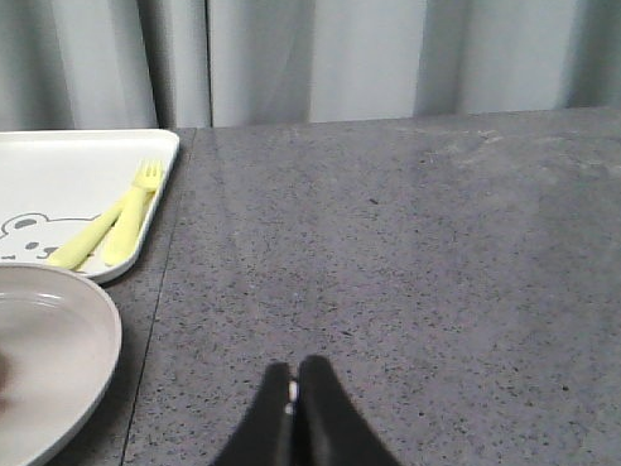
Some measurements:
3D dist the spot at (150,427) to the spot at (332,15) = 19.0 in
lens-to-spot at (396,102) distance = 27.7 in
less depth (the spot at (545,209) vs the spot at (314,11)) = the spot at (545,209)
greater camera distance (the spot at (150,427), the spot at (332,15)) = the spot at (332,15)
